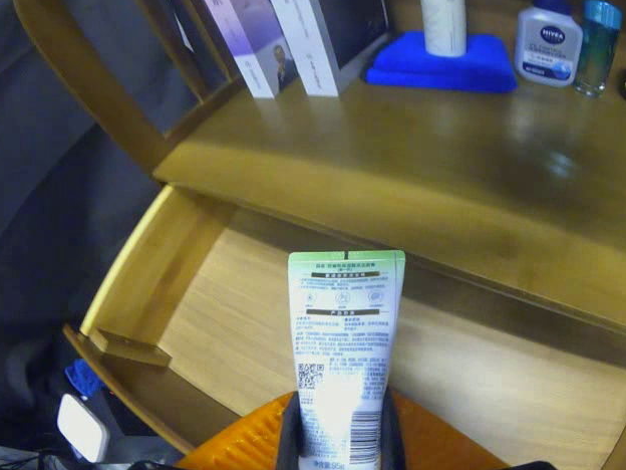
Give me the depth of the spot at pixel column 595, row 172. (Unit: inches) Roughly 6.7 inches.
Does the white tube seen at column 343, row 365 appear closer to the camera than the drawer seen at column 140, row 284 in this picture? Yes.
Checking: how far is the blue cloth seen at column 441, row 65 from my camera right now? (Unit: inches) Roughly 9.7 inches.
